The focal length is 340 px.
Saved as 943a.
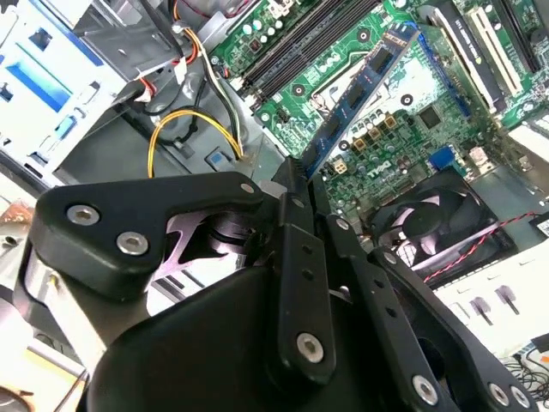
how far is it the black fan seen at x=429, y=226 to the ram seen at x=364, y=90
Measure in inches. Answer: 6.7 inches.
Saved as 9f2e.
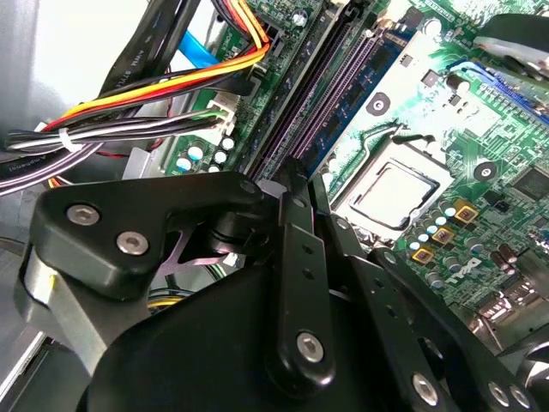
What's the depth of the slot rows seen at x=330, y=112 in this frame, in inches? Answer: 6.5 inches.
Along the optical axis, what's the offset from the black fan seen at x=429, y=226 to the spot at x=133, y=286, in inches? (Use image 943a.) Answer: -8.0 inches.
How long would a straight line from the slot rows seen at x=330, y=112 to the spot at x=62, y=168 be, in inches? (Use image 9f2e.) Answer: 4.7 inches.
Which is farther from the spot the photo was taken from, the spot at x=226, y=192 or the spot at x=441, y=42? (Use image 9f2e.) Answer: The spot at x=441, y=42.
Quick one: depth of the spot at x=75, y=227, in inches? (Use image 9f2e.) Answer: 2.7 inches.
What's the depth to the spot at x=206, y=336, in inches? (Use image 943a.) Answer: 2.5 inches.
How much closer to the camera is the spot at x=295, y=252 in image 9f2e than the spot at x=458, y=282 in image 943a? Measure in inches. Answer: 6.0 inches.
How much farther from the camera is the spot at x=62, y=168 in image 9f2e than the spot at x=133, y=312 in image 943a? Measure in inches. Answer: 2.5 inches.
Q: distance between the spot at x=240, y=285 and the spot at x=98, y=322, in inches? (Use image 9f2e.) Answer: 1.2 inches.
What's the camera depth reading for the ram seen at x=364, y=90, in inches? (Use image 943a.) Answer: 5.8 inches.
